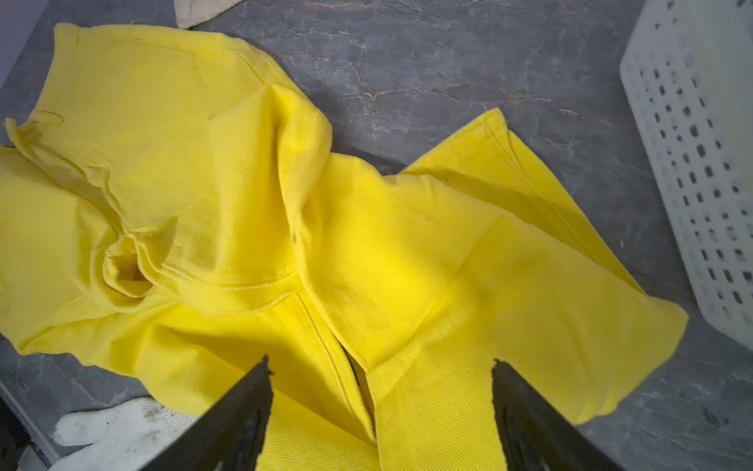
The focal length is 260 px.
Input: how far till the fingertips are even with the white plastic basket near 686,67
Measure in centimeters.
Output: It's 11.2 centimeters.
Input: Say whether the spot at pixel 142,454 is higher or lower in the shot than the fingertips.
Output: In the shot, the spot at pixel 142,454 appears lower than the fingertips.
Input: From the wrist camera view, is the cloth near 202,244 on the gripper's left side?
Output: Yep.
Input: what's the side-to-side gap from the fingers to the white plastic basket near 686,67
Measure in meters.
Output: Should be 0.175 meters to the right.
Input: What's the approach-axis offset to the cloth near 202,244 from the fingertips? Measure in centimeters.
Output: Approximately 13.3 centimeters.
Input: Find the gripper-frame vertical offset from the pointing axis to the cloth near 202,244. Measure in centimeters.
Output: The gripper's vertical error to the cloth near 202,244, expressed in its own frame, is 2.2 centimeters down.
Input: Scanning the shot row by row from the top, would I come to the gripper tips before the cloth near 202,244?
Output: Nope.
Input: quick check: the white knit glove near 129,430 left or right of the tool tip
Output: Left, no doubt.
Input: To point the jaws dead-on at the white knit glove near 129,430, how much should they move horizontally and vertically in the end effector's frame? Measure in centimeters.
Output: The gripper should go 23.9 centimeters to the left and 18.5 centimeters down.
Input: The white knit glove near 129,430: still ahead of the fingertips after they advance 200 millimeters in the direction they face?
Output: Nope.
